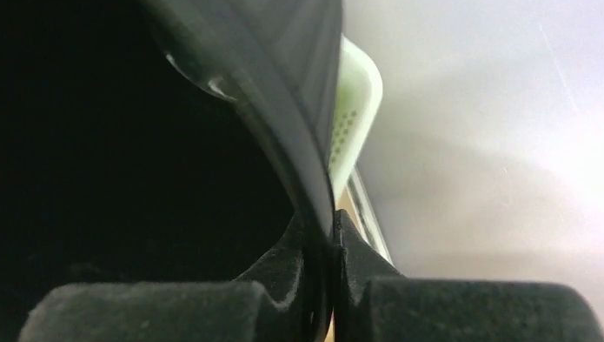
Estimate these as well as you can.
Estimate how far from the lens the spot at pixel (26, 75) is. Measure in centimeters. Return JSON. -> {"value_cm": 20.6}
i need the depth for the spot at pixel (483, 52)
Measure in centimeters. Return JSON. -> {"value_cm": 29.8}
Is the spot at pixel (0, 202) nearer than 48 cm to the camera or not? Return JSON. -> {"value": true}
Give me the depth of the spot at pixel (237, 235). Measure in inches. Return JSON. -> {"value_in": 8.2}
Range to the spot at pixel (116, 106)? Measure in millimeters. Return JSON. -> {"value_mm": 229}
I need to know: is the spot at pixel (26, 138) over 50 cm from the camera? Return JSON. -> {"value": false}
